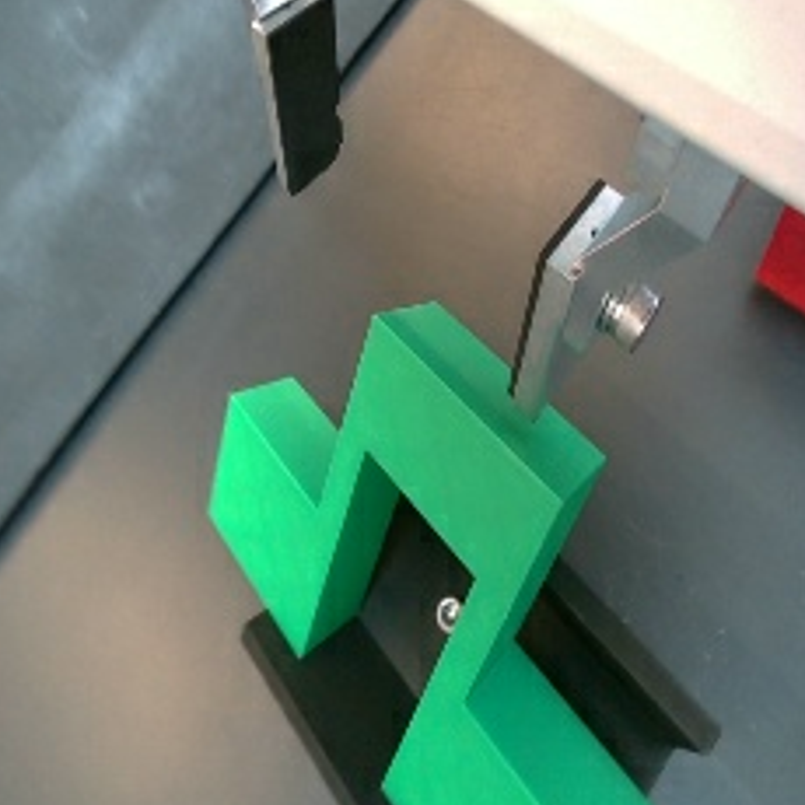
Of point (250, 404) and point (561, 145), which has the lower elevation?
It's point (561, 145).

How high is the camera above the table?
It's 217 mm up.

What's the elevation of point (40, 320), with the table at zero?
It's 35 mm up.

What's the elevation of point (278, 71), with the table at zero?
Its height is 125 mm.

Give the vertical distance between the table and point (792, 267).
It's 18 mm up.

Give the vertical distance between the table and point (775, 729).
It's 0 mm up.

